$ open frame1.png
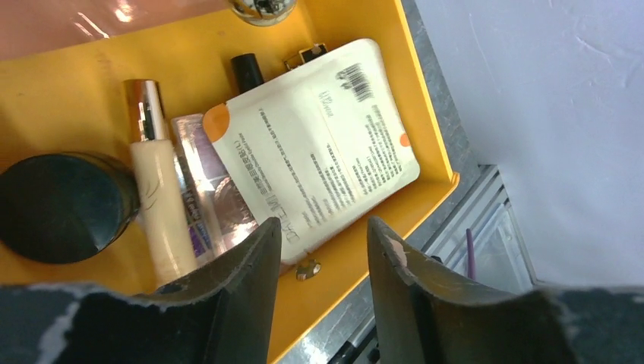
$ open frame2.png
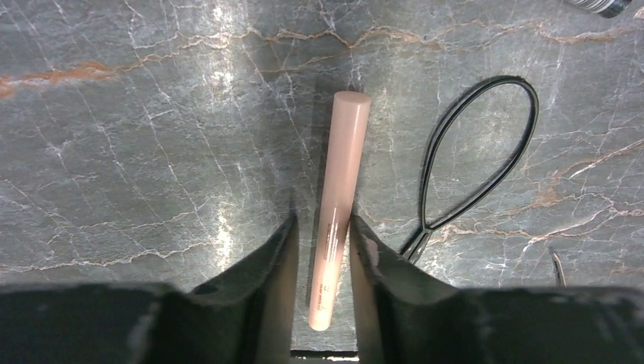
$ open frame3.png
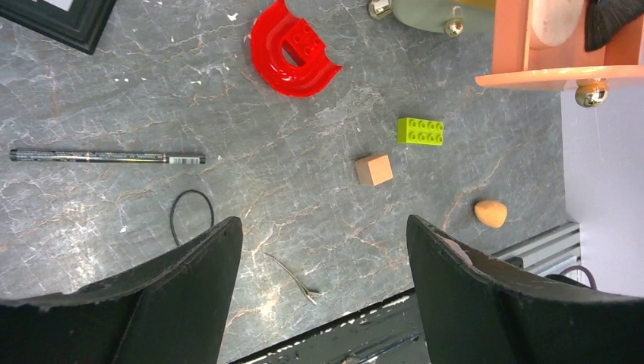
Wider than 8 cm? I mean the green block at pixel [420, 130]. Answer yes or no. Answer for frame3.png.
no
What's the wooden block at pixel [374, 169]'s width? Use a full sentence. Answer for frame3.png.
The true width of the wooden block at pixel [374, 169] is 4.1 cm.
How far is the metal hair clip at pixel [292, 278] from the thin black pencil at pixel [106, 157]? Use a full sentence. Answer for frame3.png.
Going straight from the metal hair clip at pixel [292, 278] to the thin black pencil at pixel [106, 157] covers 21.8 cm.
